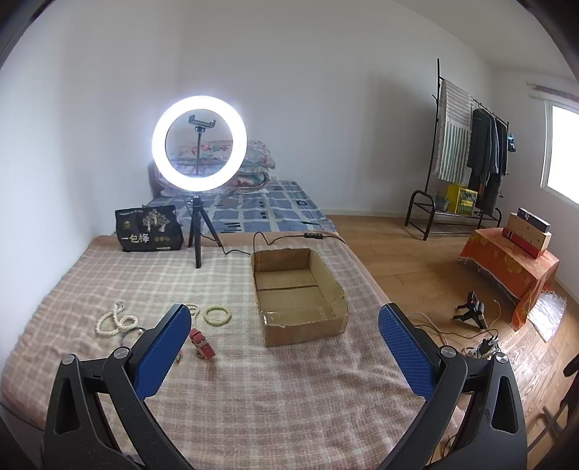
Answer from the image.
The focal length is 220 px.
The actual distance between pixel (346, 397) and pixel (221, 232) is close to 720 mm.
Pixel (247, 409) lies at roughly 264 mm from the camera.
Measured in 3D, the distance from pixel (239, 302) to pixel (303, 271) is 200 mm.
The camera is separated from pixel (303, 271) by 601 mm.
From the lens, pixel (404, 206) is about 2076 mm away.
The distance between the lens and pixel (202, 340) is 324 mm.
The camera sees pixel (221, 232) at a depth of 847 mm.
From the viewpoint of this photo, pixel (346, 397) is 285 mm away.
